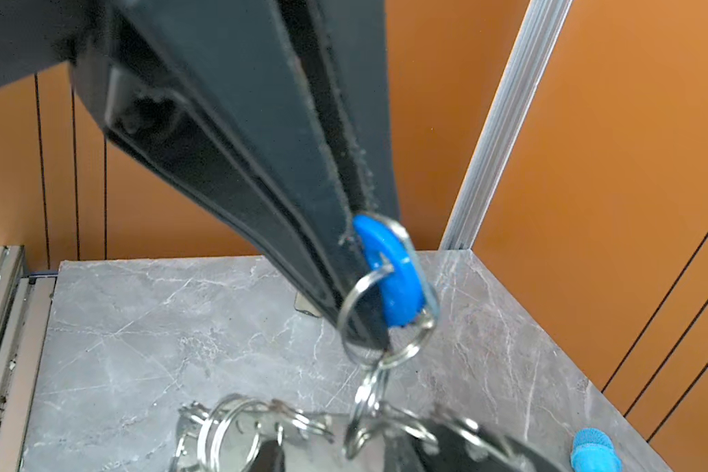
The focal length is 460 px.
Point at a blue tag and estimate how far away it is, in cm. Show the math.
Pixel: (383, 248)
Endpoints: (377, 220), (410, 321)
Apparent span = sqrt((410 - 377)^2 + (321 - 220)^2) = 106 px
Actual span: about 2.0 cm
Distance from the camera = focal length * actual span / apparent span = 460 * 2.0 / 106 = 8.7 cm
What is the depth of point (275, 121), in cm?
7.4
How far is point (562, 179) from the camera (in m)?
0.722
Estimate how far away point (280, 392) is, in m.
0.529
